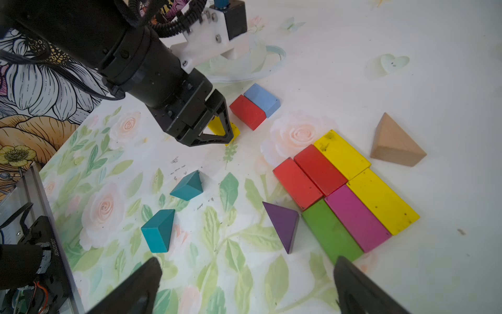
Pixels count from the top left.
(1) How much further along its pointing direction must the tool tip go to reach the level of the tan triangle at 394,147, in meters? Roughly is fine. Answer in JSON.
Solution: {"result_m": 0.11}
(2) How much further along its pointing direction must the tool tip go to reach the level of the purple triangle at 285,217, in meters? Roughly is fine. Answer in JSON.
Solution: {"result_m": 0.08}
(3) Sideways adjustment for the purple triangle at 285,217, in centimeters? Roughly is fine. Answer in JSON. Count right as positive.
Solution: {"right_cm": 4}
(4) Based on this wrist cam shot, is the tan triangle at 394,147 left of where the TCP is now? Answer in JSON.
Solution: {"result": false}
